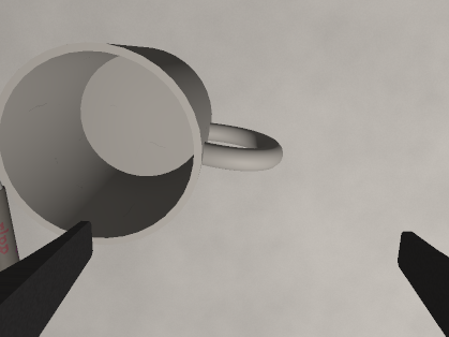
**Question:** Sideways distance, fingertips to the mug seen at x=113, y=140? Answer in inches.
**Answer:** Left: 3.0in

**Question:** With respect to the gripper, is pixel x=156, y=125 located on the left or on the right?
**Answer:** Left

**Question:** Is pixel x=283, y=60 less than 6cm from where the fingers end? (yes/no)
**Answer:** No

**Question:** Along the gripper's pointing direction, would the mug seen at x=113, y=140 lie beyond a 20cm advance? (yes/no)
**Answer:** No

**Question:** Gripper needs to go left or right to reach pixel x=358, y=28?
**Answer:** Right

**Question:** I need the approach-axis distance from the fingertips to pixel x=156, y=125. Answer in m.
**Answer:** About 0.091m

